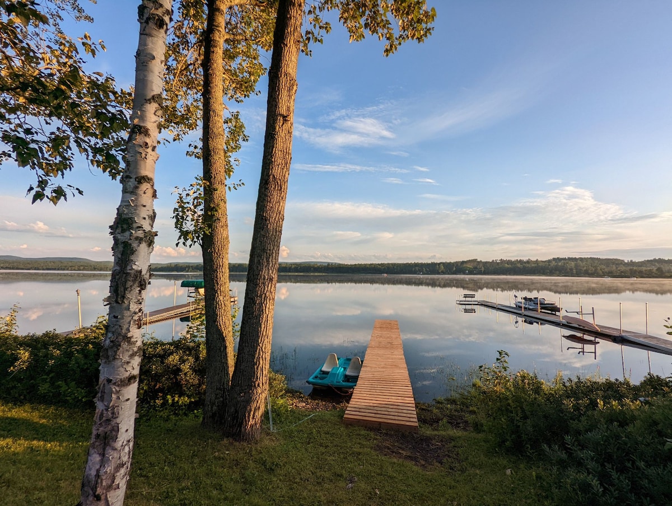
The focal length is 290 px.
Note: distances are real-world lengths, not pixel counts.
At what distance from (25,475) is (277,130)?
18.1 ft

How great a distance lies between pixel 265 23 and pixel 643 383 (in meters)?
10.5

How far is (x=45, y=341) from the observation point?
20.7ft

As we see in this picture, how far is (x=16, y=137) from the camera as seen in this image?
2.65 metres

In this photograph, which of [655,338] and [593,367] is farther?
[655,338]

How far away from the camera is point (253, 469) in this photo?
157 inches

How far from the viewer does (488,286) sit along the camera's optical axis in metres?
68.8

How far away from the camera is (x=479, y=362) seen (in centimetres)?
1490

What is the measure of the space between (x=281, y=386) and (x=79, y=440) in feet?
13.0

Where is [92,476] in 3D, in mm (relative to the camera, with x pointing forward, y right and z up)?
(2084, -1767, -1621)

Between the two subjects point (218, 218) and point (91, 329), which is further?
point (91, 329)

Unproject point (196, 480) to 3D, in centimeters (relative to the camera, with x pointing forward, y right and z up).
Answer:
(365, -177, -289)

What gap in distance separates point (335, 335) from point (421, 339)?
5956 mm

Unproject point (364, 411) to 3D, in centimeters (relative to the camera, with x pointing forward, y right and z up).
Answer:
(684, 67, -378)

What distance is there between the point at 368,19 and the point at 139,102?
5.67 metres

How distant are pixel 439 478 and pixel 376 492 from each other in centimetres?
111

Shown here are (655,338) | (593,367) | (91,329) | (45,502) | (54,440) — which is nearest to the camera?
(45,502)

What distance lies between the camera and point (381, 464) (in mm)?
4609

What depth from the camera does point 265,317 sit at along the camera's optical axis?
4629mm

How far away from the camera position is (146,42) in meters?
2.33

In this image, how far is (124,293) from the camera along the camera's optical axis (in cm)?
216

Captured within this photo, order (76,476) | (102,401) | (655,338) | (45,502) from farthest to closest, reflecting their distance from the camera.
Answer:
(655,338), (76,476), (45,502), (102,401)

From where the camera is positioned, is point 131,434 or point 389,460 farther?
point 389,460
